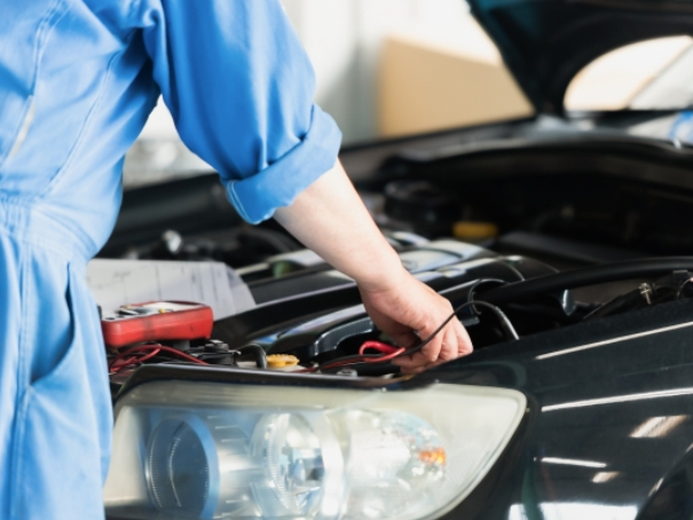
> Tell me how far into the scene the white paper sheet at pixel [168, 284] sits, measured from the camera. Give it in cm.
175.9 cm
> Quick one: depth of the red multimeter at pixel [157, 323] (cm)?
149.5 cm
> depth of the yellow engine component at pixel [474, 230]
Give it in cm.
236.3 cm
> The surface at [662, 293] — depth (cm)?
147.3 cm
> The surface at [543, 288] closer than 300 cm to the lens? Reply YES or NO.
YES
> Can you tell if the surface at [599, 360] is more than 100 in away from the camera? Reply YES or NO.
NO
